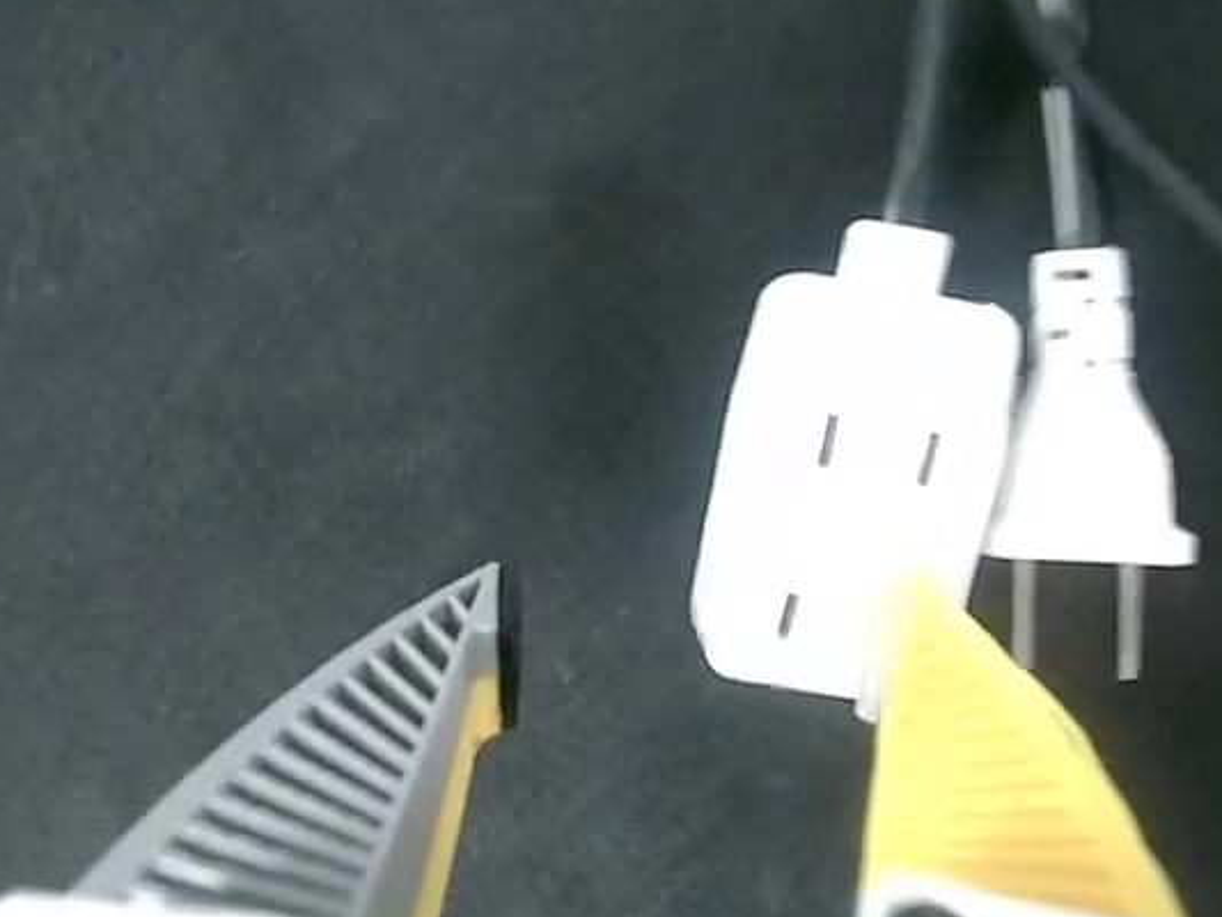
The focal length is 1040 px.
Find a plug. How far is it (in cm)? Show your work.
Pixel: (865, 432)
Endpoints: (794, 689), (923, 230)
Size in pixels = √((923 - 794)² + (689 - 230)²) = 477 px
Real size ≈ 5.3 cm
Depth = focal length × real size / size in pixels = 1040 × 5.3 / 477 = 11.6 cm
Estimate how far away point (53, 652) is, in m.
0.16
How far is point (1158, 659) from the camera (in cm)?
13.7
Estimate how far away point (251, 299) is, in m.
0.15
